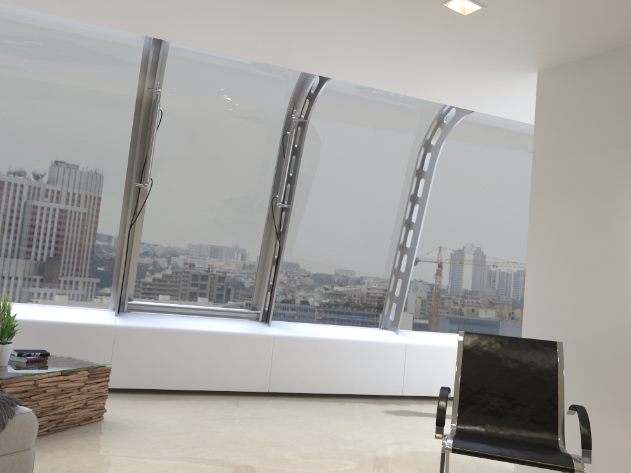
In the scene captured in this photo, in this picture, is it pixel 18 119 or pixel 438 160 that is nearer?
pixel 18 119

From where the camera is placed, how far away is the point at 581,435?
2.80 metres

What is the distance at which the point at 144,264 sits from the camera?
5.71 m

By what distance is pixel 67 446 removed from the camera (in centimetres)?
357

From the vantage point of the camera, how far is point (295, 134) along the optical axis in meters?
5.84

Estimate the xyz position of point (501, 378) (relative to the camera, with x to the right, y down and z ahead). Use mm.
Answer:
(1130, 864, 3425)

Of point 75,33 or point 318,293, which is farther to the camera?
point 318,293

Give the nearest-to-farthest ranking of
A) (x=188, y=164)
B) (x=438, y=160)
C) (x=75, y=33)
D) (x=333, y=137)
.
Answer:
1. (x=75, y=33)
2. (x=188, y=164)
3. (x=333, y=137)
4. (x=438, y=160)

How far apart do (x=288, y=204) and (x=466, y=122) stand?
7.24 feet

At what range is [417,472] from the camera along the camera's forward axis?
373 cm

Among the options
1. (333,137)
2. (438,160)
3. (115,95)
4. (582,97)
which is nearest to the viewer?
(582,97)

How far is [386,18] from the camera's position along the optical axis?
3.61m

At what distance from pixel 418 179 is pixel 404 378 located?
2.23 metres

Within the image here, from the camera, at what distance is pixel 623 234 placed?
11.6 feet

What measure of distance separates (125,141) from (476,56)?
328cm

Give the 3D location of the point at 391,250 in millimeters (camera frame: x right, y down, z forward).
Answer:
(888, 163, 6563)

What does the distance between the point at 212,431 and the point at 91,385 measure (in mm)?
955

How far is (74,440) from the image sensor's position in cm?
370

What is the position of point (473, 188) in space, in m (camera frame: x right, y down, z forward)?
(1.87, -0.57, 6.71)

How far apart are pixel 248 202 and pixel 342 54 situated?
215 cm

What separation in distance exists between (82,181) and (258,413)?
2.73 m

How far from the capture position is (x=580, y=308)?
3703mm

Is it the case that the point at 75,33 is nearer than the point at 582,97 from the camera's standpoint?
No
